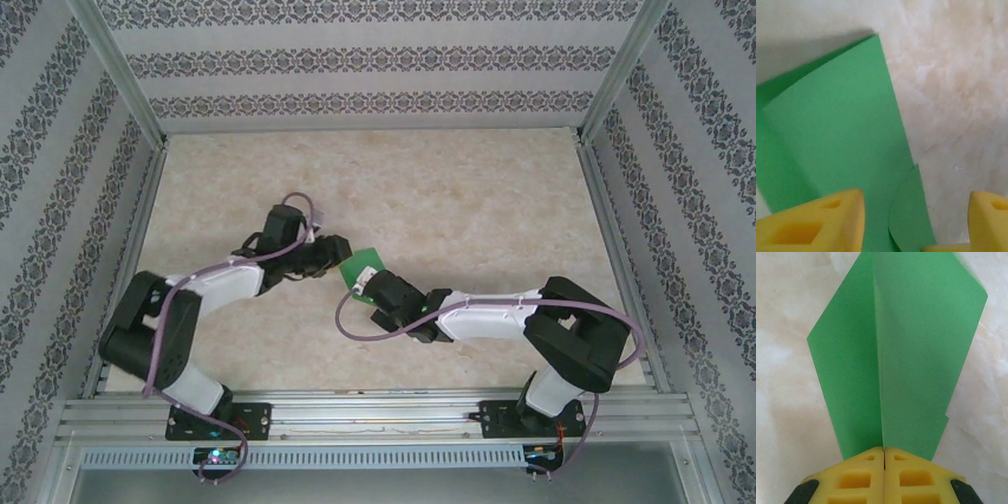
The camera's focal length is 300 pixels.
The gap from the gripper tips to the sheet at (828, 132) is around 3.3 in.
